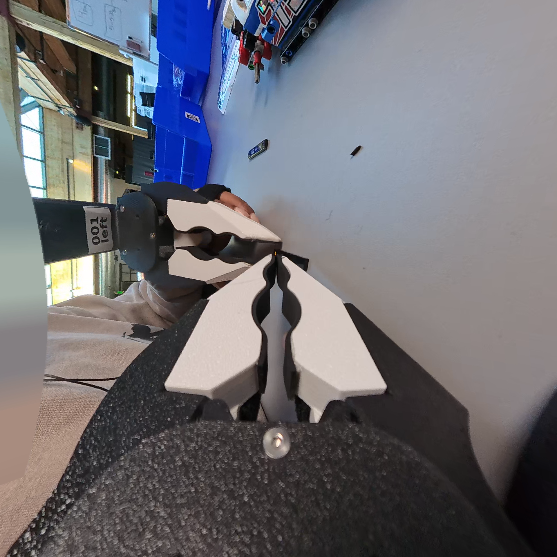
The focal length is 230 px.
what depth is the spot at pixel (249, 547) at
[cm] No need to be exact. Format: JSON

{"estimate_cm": 4}

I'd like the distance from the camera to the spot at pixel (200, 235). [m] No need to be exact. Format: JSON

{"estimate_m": 0.22}

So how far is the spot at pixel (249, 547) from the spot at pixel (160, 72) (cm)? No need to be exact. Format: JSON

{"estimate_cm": 89}

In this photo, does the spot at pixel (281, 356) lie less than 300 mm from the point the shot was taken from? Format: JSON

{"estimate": true}

